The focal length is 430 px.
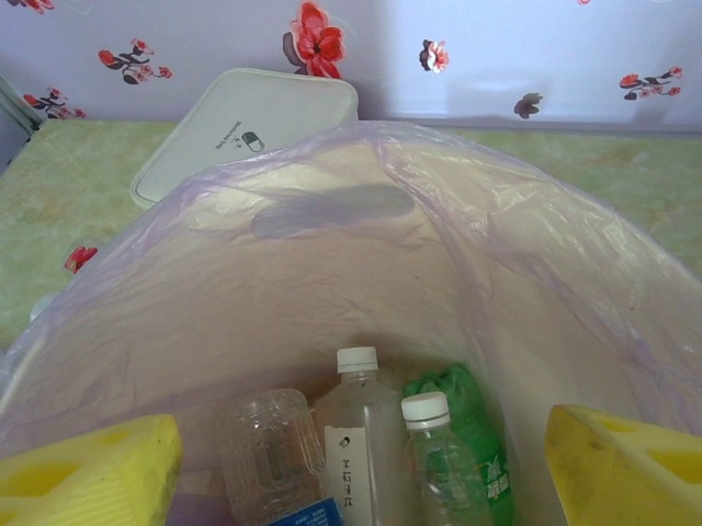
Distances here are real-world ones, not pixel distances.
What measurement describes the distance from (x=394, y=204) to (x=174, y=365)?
15.6 centimetres

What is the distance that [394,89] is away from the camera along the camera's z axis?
23.58 inches

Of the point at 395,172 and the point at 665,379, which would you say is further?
the point at 395,172

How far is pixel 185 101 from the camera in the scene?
27.41 inches

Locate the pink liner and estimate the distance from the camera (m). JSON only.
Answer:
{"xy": [329, 274], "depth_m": 0.281}

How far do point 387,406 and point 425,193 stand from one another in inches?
6.90

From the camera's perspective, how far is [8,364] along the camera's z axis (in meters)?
0.168

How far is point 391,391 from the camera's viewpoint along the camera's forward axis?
1.034 feet

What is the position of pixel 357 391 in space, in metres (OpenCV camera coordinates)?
(0.002, 0.092, 0.308)

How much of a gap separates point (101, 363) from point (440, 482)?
228 mm

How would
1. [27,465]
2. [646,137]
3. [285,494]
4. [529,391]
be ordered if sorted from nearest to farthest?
1. [27,465]
2. [529,391]
3. [285,494]
4. [646,137]

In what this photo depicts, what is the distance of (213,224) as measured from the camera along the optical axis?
213 mm

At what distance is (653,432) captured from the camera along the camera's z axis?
2.94 inches

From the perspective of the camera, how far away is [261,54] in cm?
59.5

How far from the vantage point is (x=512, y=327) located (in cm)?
21.3

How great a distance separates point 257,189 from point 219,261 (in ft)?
0.177

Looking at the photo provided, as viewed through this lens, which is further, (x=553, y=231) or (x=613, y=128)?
(x=613, y=128)

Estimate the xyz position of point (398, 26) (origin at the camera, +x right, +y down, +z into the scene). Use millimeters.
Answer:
(55, -293, 523)
